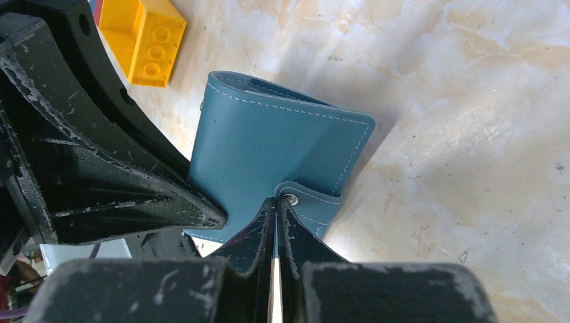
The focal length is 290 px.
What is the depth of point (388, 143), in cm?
14.2
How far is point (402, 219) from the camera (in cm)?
14.1
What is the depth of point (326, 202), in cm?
14.6
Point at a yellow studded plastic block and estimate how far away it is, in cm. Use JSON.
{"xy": [141, 23], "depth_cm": 21.9}
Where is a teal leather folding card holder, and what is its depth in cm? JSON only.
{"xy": [279, 144], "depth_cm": 13.0}
